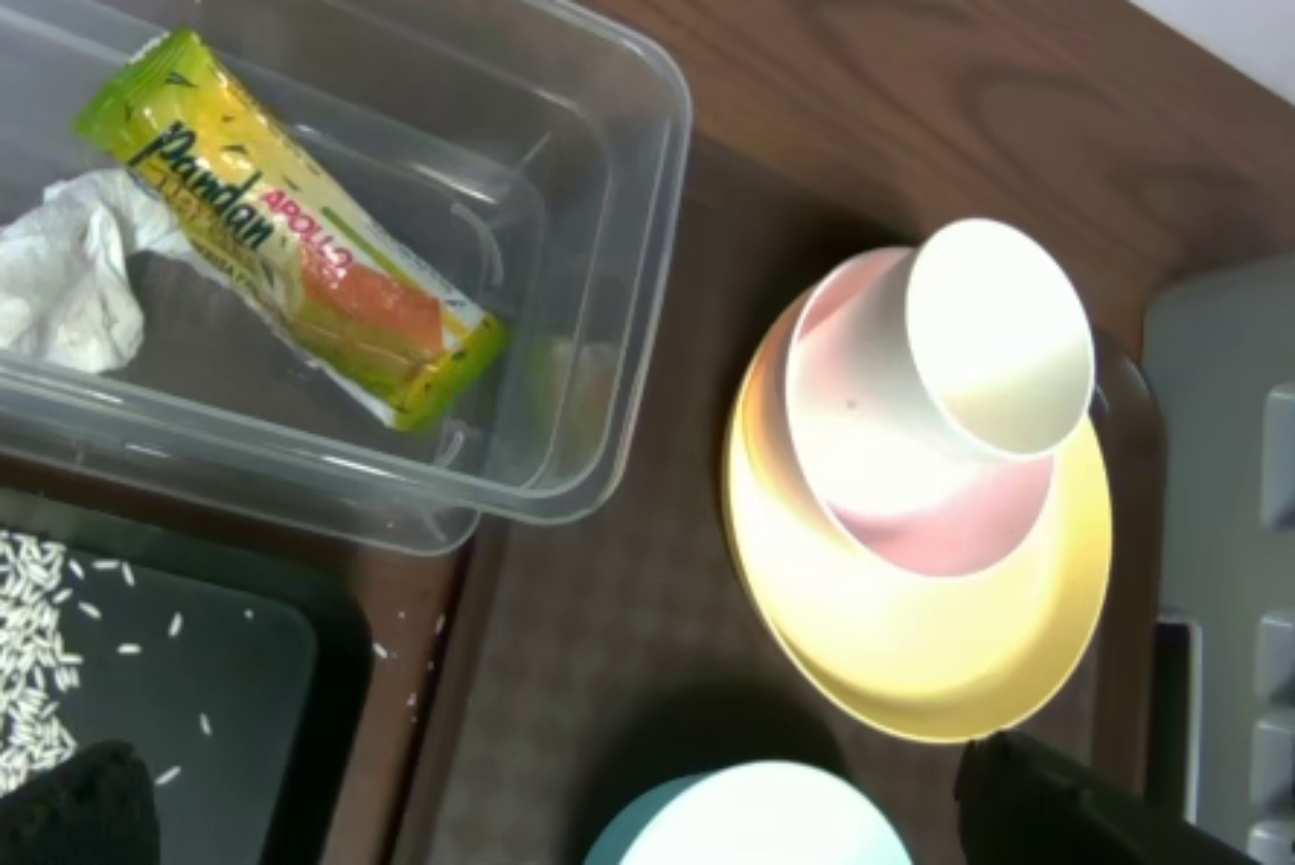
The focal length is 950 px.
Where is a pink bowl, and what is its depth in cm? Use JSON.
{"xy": [941, 514], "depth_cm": 35.7}
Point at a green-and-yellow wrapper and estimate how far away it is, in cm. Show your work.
Position in the image: (359, 304)
Opposite edges: (121, 74), (456, 393)
Size in the image = √((456 - 121)² + (393 - 74)²) = 463 px
Real size ≈ 13.2 cm
Distance from the camera = focal length × real size / size in the image = 950 × 13.2 / 463 = 27.1 cm
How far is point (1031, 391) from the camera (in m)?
0.302
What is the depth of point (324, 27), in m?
0.269
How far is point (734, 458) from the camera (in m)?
0.344
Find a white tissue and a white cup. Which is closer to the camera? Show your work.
White tissue: at (36, 295), depth ≈ 24.7 cm
White cup: at (941, 391), depth ≈ 29.3 cm
Comparison: 24.7 < 29.3
Closer to the camera: white tissue
